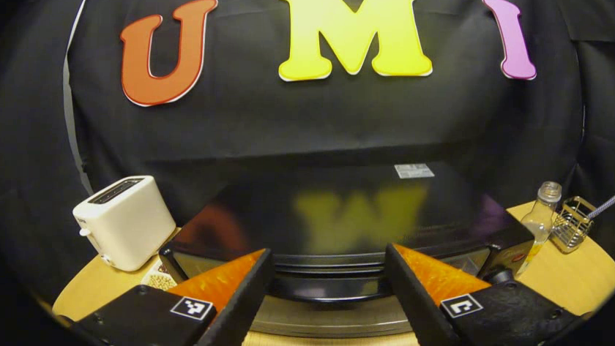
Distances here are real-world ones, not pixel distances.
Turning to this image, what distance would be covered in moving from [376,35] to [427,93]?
18.9cm

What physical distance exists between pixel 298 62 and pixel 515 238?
1.587 ft

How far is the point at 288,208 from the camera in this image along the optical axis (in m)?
0.22

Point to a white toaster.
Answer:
(124, 222)

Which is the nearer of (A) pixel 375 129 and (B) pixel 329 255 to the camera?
(B) pixel 329 255

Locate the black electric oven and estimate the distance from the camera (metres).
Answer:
(341,207), 0.210 metres

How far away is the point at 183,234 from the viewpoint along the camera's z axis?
0.600ft

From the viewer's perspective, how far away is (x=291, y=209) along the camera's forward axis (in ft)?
0.71

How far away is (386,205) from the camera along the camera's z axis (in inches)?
7.90

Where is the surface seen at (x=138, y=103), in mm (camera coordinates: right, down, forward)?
(-414, -174, 431)

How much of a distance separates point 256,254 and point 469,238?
5.93 inches

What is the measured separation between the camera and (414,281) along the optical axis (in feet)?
0.31

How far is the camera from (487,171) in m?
0.48

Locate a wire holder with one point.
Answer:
[573, 223]

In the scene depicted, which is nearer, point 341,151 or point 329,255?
point 329,255

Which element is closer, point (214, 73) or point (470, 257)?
point (470, 257)

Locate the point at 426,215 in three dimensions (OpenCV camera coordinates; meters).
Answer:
(0.098, 0.043, 0.175)

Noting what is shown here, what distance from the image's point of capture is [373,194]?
22.3cm

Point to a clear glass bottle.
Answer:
(542, 214)

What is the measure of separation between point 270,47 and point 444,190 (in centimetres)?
44.3

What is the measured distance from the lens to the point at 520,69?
0.36 m
